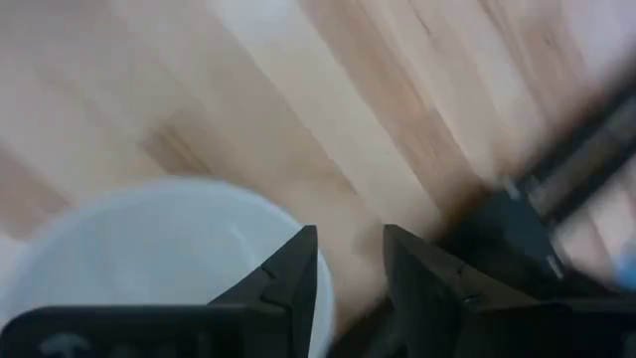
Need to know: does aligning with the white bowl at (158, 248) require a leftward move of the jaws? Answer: Yep.
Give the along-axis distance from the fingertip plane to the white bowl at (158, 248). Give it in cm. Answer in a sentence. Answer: Along the tool axis, the white bowl at (158, 248) sits beyond the tool tip by 8.7 cm.
